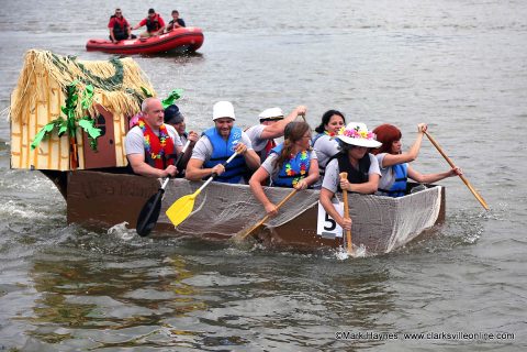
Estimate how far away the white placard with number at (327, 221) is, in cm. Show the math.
Edge pixels: (333, 203), (333, 238)
Physical size: about 33.9 cm
Size in pixels = 238 - 203 = 35 px
Focal length: about 1680 px
Depth = focal length * physical size / size in pixels = 1680 * 33.9 / 35 = 1627.2 cm
